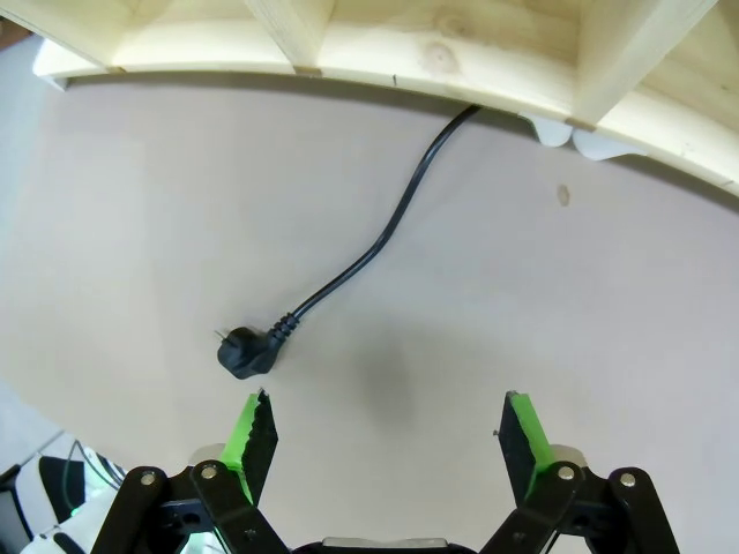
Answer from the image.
1. How far off is the counter at (x=576, y=322) from whoever took this picture?
The camera sees the counter at (x=576, y=322) at a depth of 291 mm.
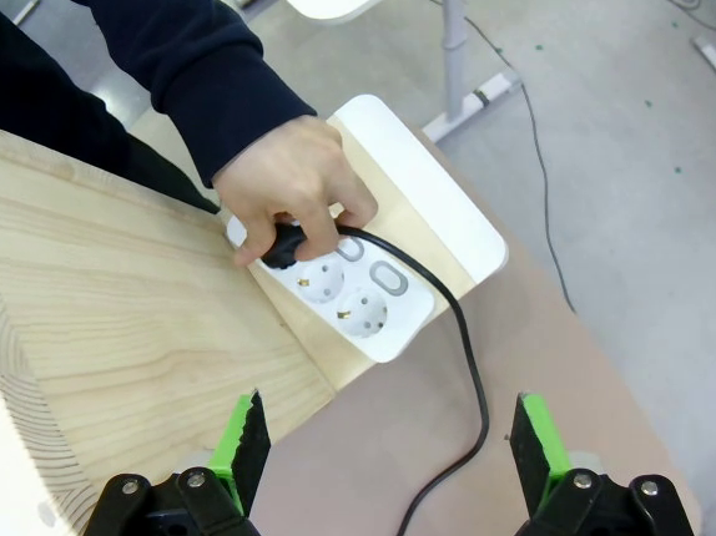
2. How far off is the white power strip at (x=359, y=297) from whoever took this picture?
The camera sees the white power strip at (x=359, y=297) at a depth of 340 mm.
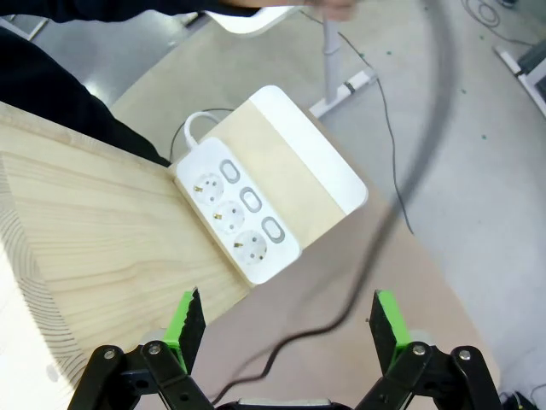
3. How far off is the power strip at (x=239, y=213) from whoever took this picture?
The camera sees the power strip at (x=239, y=213) at a depth of 346 mm.
